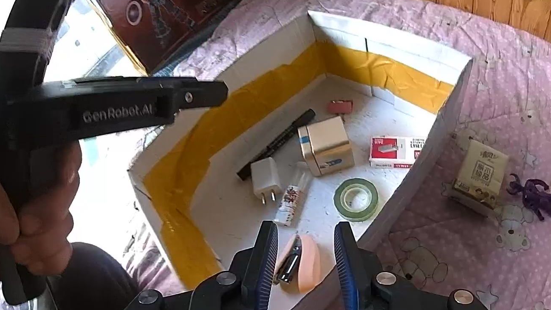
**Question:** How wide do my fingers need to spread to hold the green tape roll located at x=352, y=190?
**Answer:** Around 0.048m, I'd say.

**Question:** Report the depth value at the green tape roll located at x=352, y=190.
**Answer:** Close to 0.284m.

